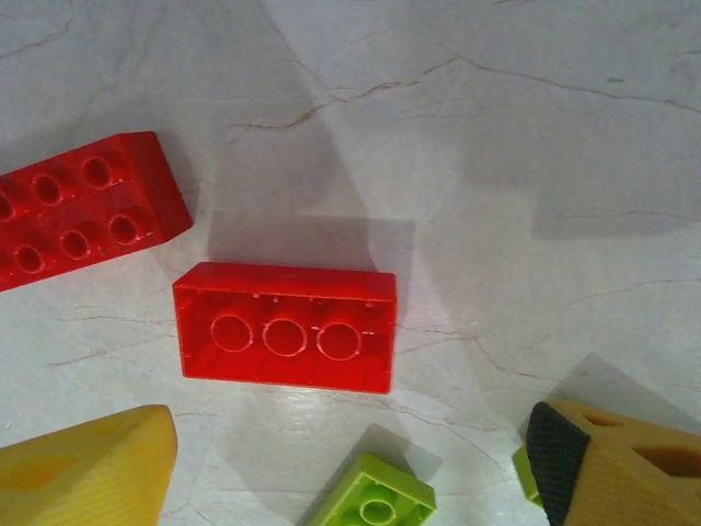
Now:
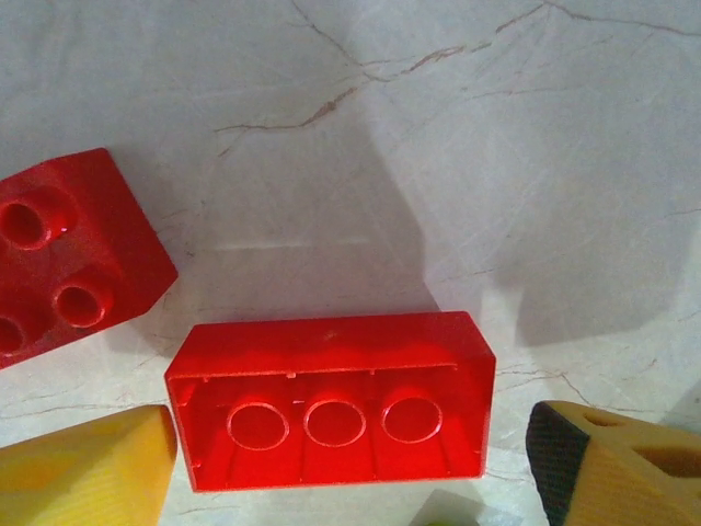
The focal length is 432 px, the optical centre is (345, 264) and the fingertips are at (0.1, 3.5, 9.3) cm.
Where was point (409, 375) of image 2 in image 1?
[339, 308]
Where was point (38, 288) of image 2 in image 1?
[100, 215]
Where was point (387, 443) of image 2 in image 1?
[320, 359]
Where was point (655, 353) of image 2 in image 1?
[548, 329]
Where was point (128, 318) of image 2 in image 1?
[155, 244]
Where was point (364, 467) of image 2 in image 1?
[303, 375]
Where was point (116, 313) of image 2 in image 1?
[148, 239]
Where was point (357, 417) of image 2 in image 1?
[300, 333]
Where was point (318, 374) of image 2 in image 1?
[274, 296]
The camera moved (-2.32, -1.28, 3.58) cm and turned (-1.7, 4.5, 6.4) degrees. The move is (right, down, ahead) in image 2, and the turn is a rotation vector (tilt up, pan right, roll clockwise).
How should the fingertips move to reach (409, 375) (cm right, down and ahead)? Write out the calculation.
Same point in image 1: (339, 308)
Lens distortion: small
Corrected for the turn = (339, 308) rotated by (1.7, -4.5, -6.4) degrees = (309, 298)
Shift in x = 309 − 409 = -100 px
Pixels from centre = 309 − 345 = -36 px
Depth = (focal length × move right − pixels from centre × move ahead) / shift = (432 × (-2.32) − (-36) × 3.58) / (-100) = (-1002.24 − (-128.88)) / (-100) = -873.36 / (-100) = 8.7 cm
Right of the camera = (x − centre x) × depth / focal length = (409 − 345) × 8.7 / 432 = 1.3 cm
Down from the camera = (y − centre y) × depth / focal length = (375 − 264) × 8.7 / 432 = 2.2 cm
From the fingertips = (right, down, depth) − fingertips = (1.3, 2.2, 8.7) − (0.1, 3.5, 9.3) = (1.2, -1.3, -0.6) cm
Would closing now pinch that exact spot? maybe
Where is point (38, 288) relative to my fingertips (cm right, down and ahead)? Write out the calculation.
Same point in image 1: (100, 215)
Lens distortion: small
Corrected for the turn = (100, 215) rotated by (1.7, -4.5, -6.4) degrees = (47, 230)
Shift in y = 230 − 288 = -58 px
Pixels from centre = 230 − 264 = -34 px
Depth = (focal length × move down − pixels from centre × move ahead) / shift = (432 × (-1.28) − (-34) × 3.58) / (-58) = (-552.96 − (-121.72)) / (-58) = -431.24 / (-58) = 7.4 cm
Right of the camera = (x − centre x) × depth / focal length = (38 − 345) × 7.4 / 432 = -5.3 cm
Down from the camera = (y − centre y) × depth / focal length = (288 − 264) × 7.4 / 432 = 0.4 cm
From the fingertips = (right, down, depth) − fingertips = (-5.3, 0.4, 7.4) − (0.1, 3.5, 9.3) = (-5.4, -3.1, -1.9) cm
Would closing now pinch that exact spot? no
